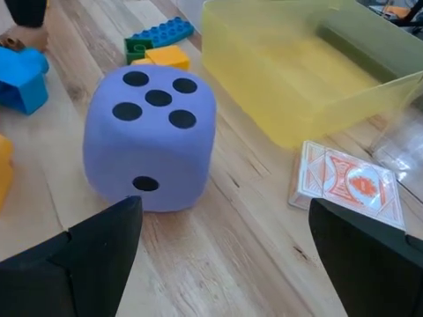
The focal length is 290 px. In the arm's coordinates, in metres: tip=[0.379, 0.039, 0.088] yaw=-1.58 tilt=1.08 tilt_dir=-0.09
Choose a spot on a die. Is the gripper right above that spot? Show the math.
Die: at (148, 140)
Where the gripper would land: (191, 290)
Error right in the image ~ -0.037 m
Error up in the image ~ 0.055 m
Image right, in the arm's axes = (cos(yaw), sin(yaw)) = (cos(-1.58), sin(-1.58)) = (-0.009, -1.000)
Image up, in the arm's axes = (-sin(yaw), cos(yaw)) = (1.000, -0.009)
Move = error right * image right + error up * image up = -0.037 * (-0.009, -1.000) + 0.055 * (1.000, -0.009) = (0.055, 0.037) m
Goal = tip + move = (0.379, 0.039) + (0.055, 0.037) = (0.434, 0.076) m
Distance to move = sqrt(0.055**2 + 0.037**2) = 0.066 m
Lined up (within 0.02 m)? 0.066 >= 0.02, so no
